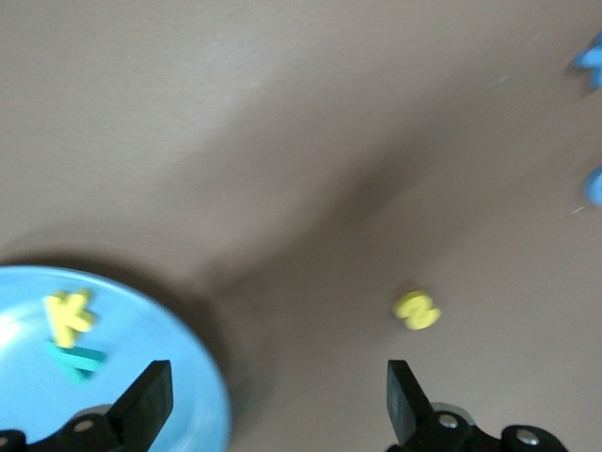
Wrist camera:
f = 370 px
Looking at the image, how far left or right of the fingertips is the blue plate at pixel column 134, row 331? left 92 millimetres
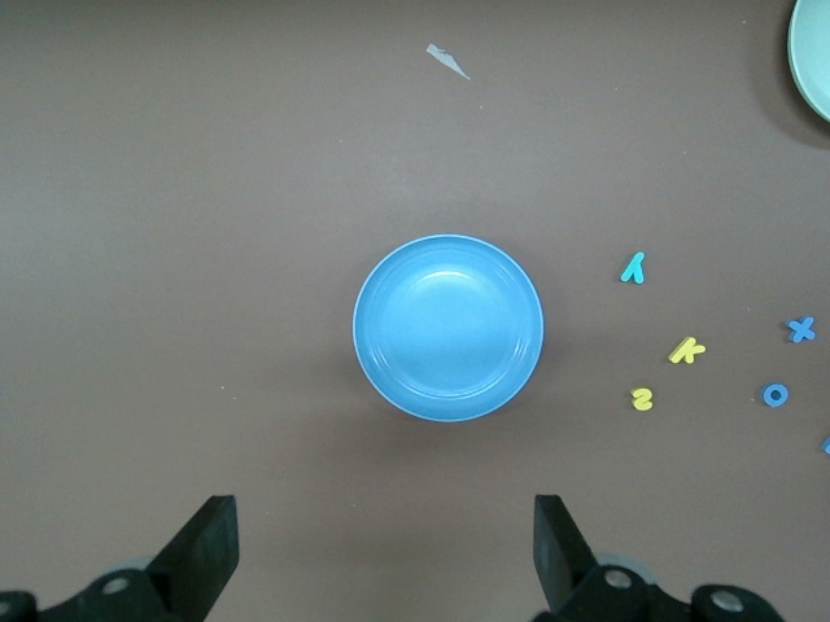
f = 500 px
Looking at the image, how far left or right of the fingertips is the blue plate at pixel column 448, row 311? right 41 millimetres
